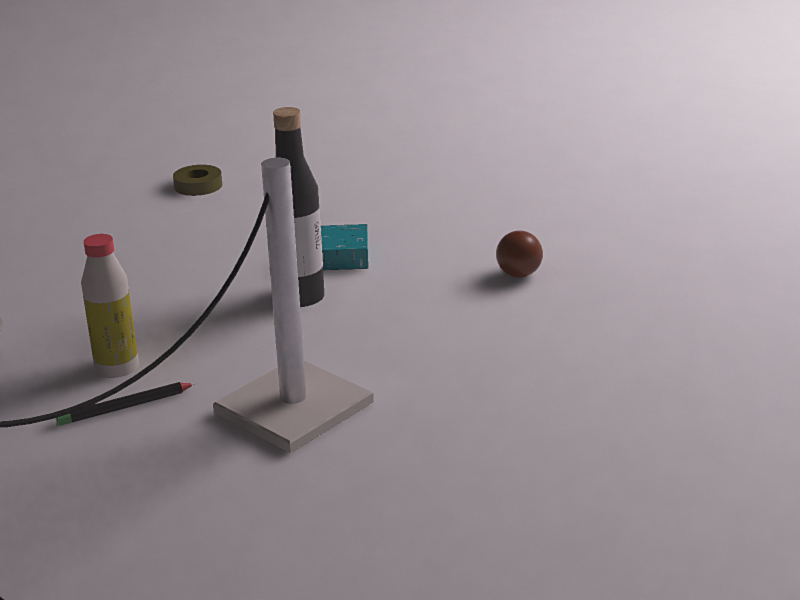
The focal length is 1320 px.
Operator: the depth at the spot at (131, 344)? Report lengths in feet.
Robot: approximately 4.6 feet
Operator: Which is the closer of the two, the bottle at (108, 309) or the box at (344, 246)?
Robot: the bottle
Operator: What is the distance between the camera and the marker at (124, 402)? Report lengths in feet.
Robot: approximately 4.4 feet
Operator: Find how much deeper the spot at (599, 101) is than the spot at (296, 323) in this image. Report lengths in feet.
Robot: approximately 2.8 feet
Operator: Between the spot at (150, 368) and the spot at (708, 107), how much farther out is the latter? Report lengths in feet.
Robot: approximately 3.0 feet
